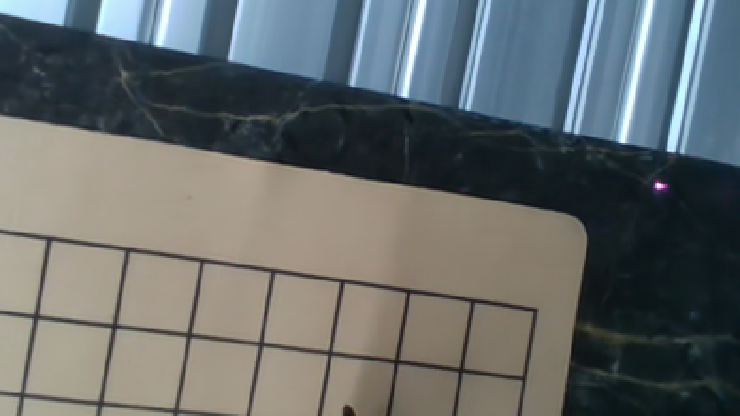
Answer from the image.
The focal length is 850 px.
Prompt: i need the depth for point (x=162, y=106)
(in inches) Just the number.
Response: 10.4

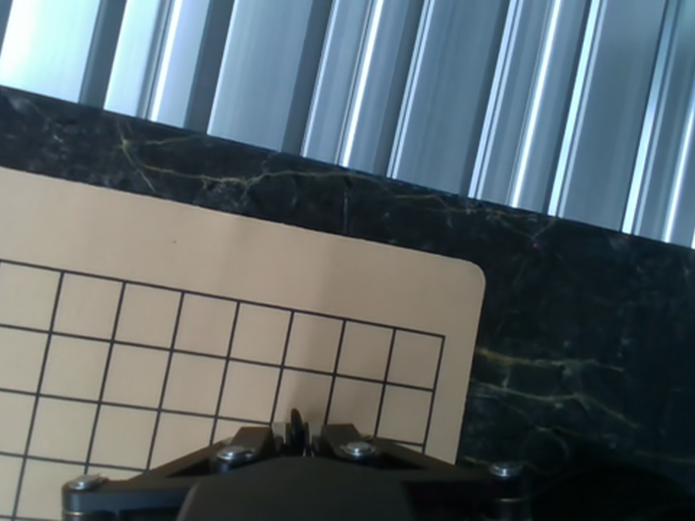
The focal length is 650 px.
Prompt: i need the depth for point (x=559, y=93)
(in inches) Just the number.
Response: 11.9

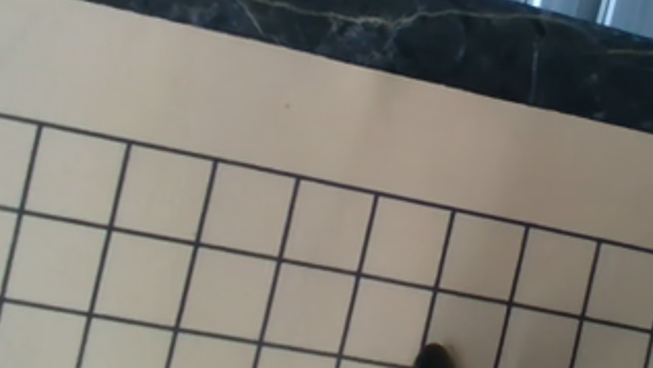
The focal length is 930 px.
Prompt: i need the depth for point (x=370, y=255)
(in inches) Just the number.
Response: 10.5

